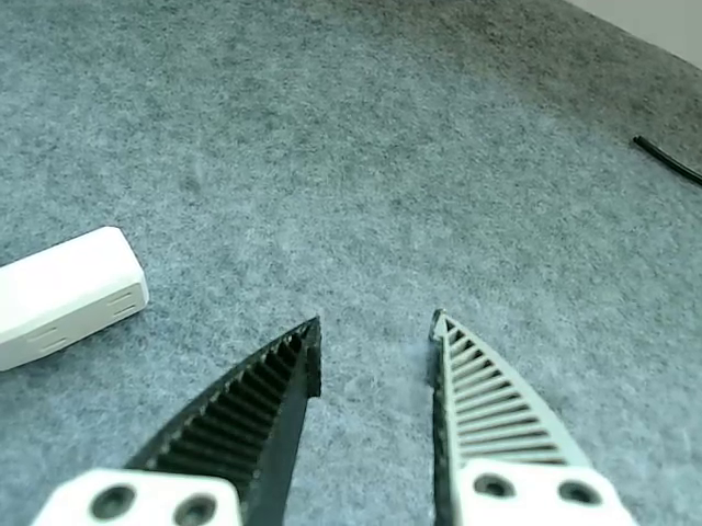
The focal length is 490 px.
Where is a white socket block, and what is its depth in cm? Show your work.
Location: (66, 294)
Edge pixels: (44, 250), (79, 338)
Size in the image = sqrt((79 - 44)^2 + (338 - 250)^2) = 95 px
Actual size: about 2.9 cm
Depth = focal length * actual size / size in the image = 490 * 2.9 / 95 = 15.0 cm
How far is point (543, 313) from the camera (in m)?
0.215
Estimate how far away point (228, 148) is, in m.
0.203
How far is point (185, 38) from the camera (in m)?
0.219
